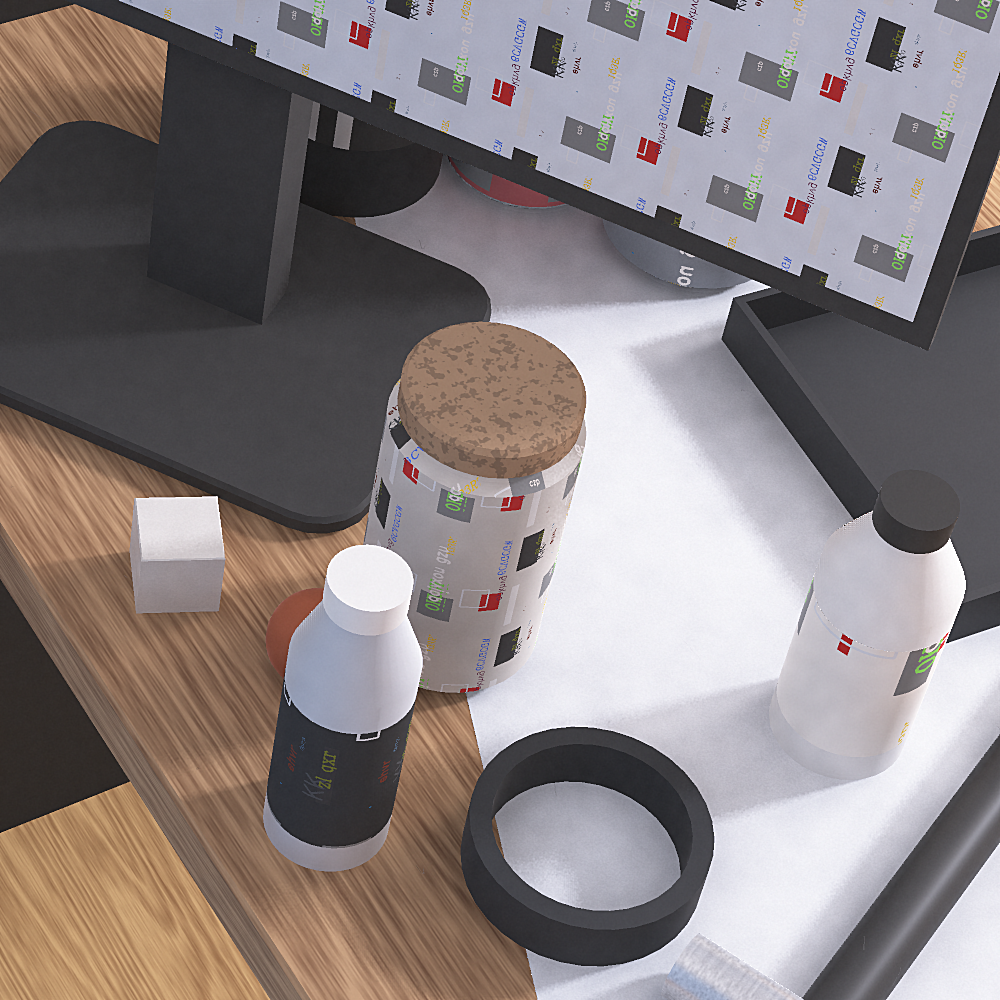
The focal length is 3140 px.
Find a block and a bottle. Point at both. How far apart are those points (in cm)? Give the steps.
Block: at (177, 554), depth ≈ 121.5 cm
Bottle: at (345, 715), depth ≈ 109.7 cm
Gap across the image ≈ 8.9 cm
Depth gap = 121.5 − 109.7 = 11.8 cm
Straight-line distance = √(gap across the image² + depth gap²) = √(8.9² + 11.8²) = 14.8 cm
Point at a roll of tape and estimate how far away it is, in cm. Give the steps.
Position in the image: (566, 922)
Edge pixels: (469, 807), (703, 885)
Apparent size = √((703 − 469)² + (885 − 807)²) = 247 px
Actual size ≈ 9.1 cm
Distance = focal length × actual size ÷ apparent size = 3140 × 9.1 ÷ 247 = 115.7 cm
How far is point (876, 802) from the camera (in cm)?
122.6
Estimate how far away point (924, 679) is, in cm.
119.8
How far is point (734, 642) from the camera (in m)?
1.270
